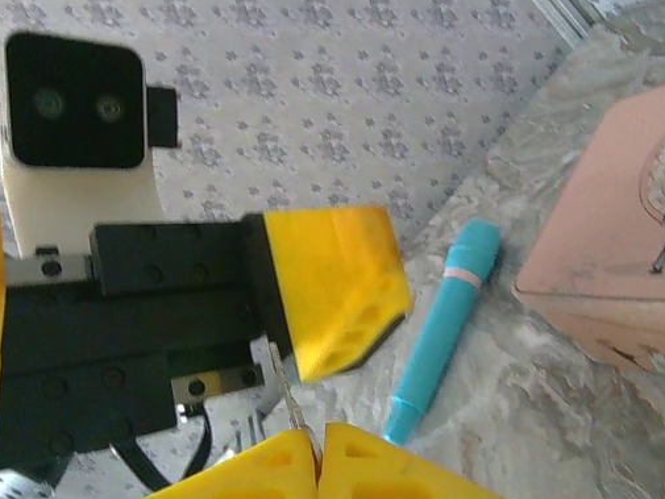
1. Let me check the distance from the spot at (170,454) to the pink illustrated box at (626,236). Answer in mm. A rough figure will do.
685 mm
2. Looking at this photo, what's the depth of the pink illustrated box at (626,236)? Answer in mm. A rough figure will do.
300 mm
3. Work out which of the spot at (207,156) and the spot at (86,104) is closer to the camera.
the spot at (86,104)
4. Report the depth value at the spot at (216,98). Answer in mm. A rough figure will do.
661 mm
